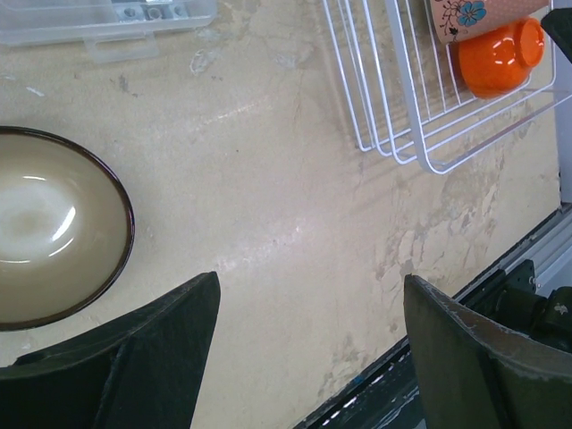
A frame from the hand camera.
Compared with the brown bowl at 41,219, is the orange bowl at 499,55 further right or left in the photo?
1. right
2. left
1
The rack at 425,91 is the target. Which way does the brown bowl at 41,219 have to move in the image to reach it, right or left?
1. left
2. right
2
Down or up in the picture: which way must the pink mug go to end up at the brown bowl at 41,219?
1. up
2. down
2
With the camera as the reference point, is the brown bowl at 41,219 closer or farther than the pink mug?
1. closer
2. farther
1
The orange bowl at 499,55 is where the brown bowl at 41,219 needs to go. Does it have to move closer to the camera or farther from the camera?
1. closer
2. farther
2
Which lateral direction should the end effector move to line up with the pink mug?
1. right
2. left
1
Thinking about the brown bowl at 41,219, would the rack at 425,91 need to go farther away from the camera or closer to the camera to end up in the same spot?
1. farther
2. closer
2
